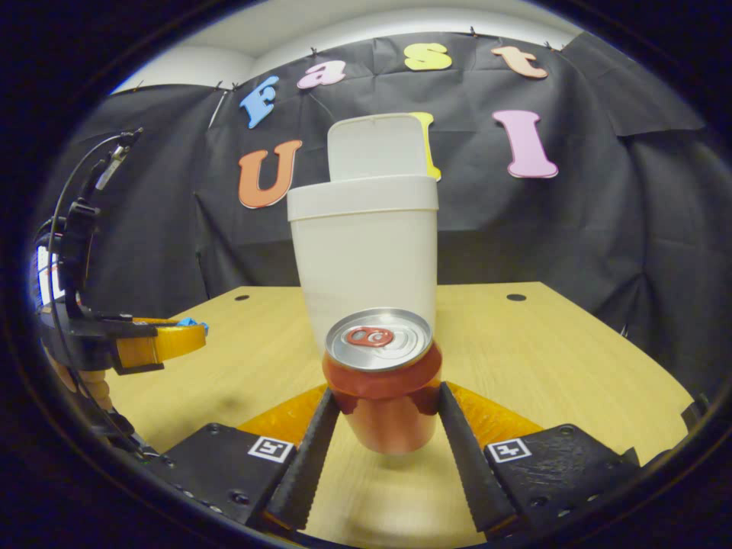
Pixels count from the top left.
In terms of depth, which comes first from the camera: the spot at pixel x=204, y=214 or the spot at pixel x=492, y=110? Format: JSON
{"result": "spot at pixel x=492, y=110"}
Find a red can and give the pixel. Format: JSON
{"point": [381, 377]}
